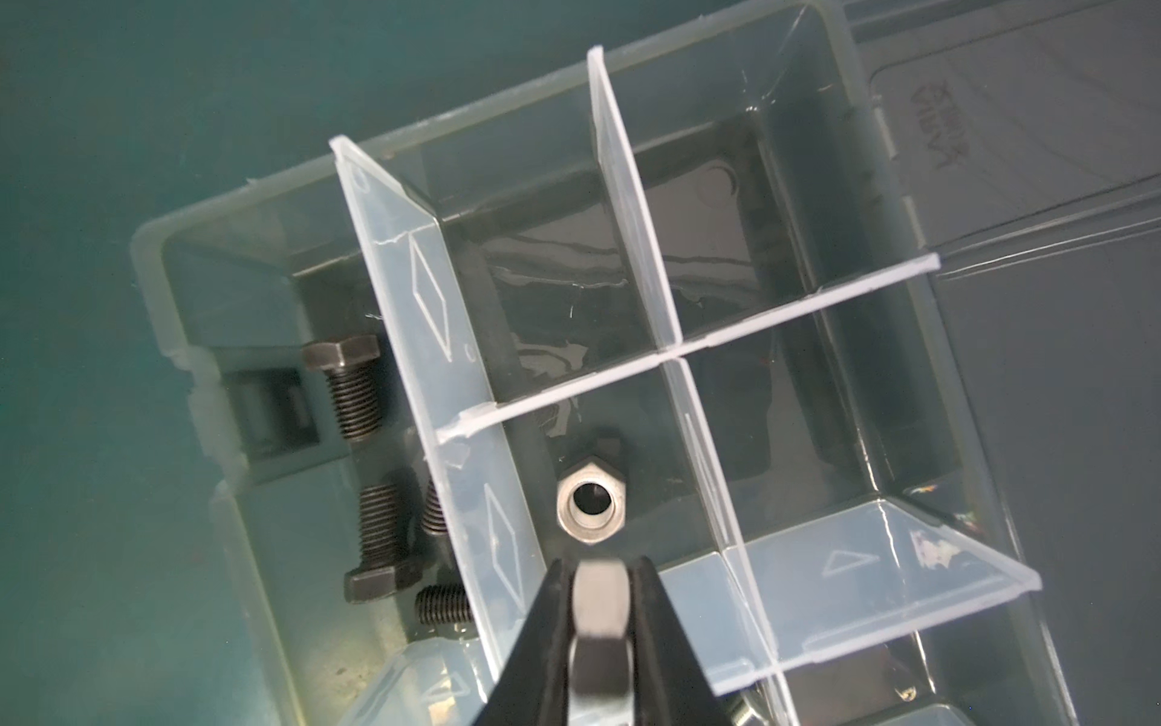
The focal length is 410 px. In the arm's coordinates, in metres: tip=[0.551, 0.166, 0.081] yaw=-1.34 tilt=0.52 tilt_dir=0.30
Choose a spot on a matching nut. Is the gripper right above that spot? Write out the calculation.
Matching nut: at (587, 503)
Going straight down, the gripper lands at: (589, 584)
Gap right in the picture ≈ -0.003 m
Gap up in the picture ≈ 0.002 m
Picture right, in the arm's axes = (cos(yaw), sin(yaw)) = (cos(-1.34), sin(-1.34)) = (0.229, -0.973)
Picture up, in the arm's axes = (-sin(yaw), cos(yaw)) = (0.973, 0.229)
Move = gap right * picture right + gap up * picture up = -0.003 * (0.229, -0.973) + 0.002 * (0.973, 0.229) = (0.001, 0.003) m
Goal = tip + move = (0.551, 0.166) + (0.001, 0.003) = (0.552, 0.169) m
Distance to move = sqrt(0.001^2 + 0.003^2) = 0.003 m
Lined up (within 0.02 m)? 0.003 < 0.02, so yes
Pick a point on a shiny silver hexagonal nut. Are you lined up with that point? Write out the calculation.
Shiny silver hexagonal nut: at (597, 629)
Going straight down, the gripper lands at: (589, 584)
Gap right in the picture ≈ 0.003 m
Gap up in the picture ≈ 0.003 m
Picture right, in the arm's axes = (cos(yaw), sin(yaw)) = (cos(-1.34), sin(-1.34)) = (0.229, -0.973)
Picture up, in the arm's axes = (-sin(yaw), cos(yaw)) = (0.973, 0.229)
Move = gap right * picture right + gap up * picture up = 0.003 * (0.229, -0.973) + 0.003 * (0.973, 0.229) = (0.004, -0.002) m
Goal = tip + move = (0.551, 0.166) + (0.004, -0.002) = (0.555, 0.164) m
Distance to move = sqrt(0.004^2 + (-0.002)^2) = 0.004 m
Lined up (within 0.02 m)? 0.004 < 0.02, so yes
